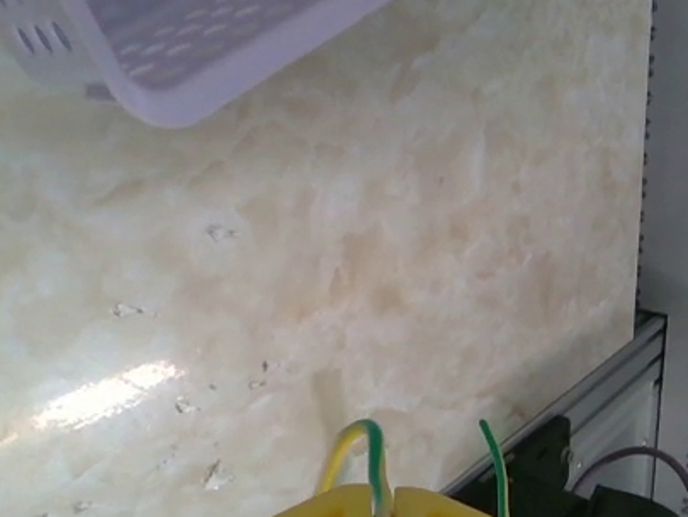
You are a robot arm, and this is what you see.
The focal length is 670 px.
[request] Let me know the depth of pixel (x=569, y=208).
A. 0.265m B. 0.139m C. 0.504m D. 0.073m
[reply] C
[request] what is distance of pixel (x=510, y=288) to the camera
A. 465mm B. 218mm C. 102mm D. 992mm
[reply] A
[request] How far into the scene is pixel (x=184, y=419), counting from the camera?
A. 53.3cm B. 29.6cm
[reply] B
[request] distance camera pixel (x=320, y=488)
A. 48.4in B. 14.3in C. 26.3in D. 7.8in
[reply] B
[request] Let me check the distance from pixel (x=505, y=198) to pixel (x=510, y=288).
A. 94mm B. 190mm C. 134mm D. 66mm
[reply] D
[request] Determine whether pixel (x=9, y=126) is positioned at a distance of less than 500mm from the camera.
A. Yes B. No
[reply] A
